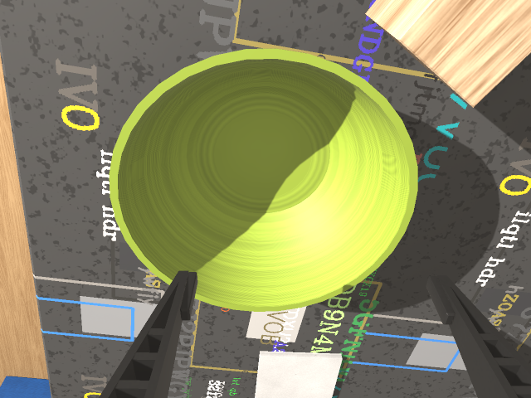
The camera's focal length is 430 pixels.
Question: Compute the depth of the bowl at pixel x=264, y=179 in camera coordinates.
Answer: 20.2 centimeters

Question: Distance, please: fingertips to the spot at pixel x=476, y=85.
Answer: 8.1 centimeters

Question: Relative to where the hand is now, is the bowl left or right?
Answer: left

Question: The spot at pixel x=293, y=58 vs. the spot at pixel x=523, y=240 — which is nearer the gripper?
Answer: the spot at pixel x=293, y=58

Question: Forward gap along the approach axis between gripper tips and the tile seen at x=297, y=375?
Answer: 8.3 centimeters

